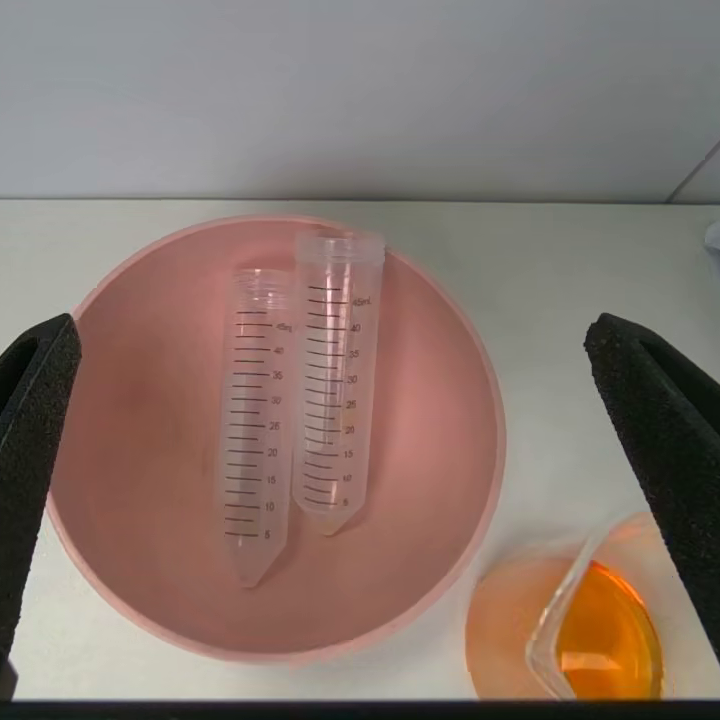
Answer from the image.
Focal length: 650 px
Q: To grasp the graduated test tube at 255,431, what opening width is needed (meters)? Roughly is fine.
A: The graduated test tube at 255,431: about 0.03 m.
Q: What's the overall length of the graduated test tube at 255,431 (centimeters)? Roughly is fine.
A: That's around 12 cm.
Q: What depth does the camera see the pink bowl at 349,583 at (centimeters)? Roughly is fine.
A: 23 cm.
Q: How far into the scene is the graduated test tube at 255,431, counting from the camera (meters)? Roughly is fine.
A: Somewhere near 0.24 m.
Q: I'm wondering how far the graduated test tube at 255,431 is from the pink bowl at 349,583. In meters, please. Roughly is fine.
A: Around 0.06 m, point to point.
